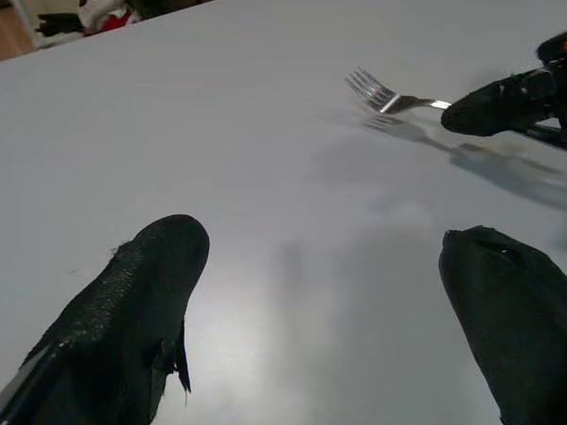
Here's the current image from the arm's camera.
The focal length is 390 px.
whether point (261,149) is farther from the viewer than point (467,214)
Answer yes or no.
Yes.
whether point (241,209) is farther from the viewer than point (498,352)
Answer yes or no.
Yes.
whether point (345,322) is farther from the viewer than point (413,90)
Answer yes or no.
No.
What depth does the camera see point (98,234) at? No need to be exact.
262 millimeters.
